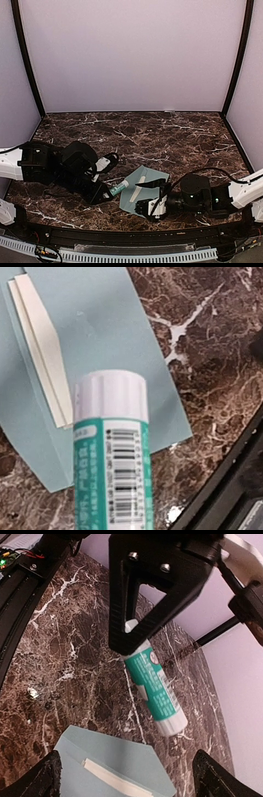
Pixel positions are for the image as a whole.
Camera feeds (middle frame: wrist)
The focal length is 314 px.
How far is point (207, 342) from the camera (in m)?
0.282
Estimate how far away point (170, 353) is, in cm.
26.7
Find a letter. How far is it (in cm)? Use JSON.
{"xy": [41, 342], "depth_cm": 22.2}
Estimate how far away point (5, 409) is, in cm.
19.9
